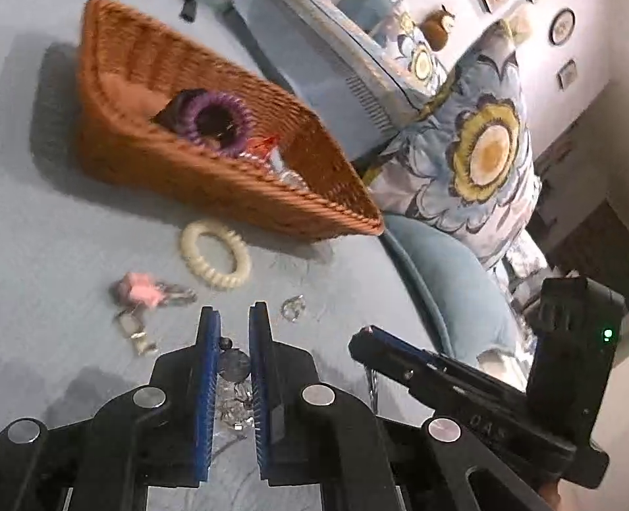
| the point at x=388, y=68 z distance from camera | 75.6 centimeters |
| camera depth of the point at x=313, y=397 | 8.2 centimeters |
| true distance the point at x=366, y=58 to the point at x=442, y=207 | 35.5 centimeters |
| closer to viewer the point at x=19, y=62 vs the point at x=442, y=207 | The point at x=19, y=62 |
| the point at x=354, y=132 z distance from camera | 70.2 centimeters |
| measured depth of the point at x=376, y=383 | 32.1 centimeters |
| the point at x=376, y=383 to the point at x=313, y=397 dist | 25.7 centimeters |
